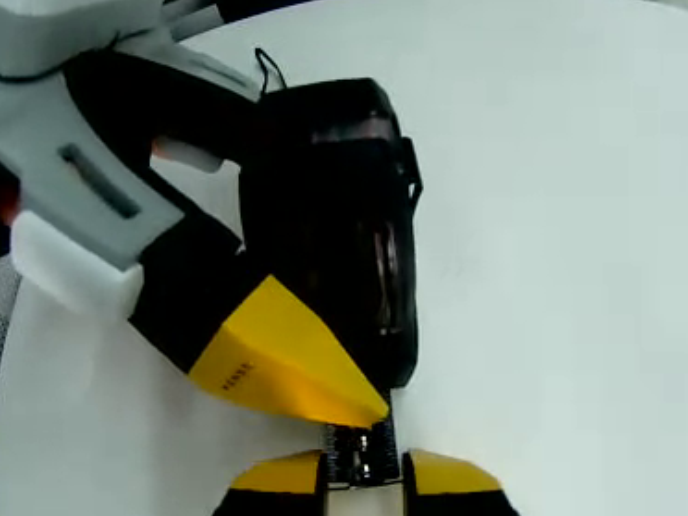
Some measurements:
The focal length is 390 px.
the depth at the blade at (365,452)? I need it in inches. 4.1 in.
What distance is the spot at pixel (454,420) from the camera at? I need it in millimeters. 127 mm.
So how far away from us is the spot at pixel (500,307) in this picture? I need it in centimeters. 14.8 cm.
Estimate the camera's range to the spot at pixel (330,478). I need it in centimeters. 10.2 cm.
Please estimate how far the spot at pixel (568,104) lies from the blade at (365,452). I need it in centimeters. 23.7 cm.
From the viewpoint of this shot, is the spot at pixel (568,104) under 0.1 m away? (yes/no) No.
